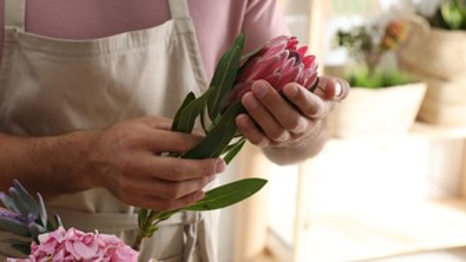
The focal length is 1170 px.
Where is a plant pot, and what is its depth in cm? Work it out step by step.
Location: (376, 111)
Edges: (328, 124), (422, 97)
Span in the image = sqrt((422 - 328)^2 + (124 - 97)^2) = 98 px
True span: about 17.6 cm
Distance = focal length * true span / span in the image = 1170 * 17.6 / 98 = 210.1 cm
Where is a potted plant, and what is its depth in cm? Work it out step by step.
Location: (375, 83)
Edges: (374, 132), (376, 25)
Span in the image = sqrt((376 - 374)^2 + (132 - 25)^2) = 107 px
True span: about 19.3 cm
Distance = focal length * true span / span in the image = 1170 * 19.3 / 107 = 211.0 cm
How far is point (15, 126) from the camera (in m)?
1.32
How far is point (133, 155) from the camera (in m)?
1.08
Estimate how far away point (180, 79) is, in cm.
135.1
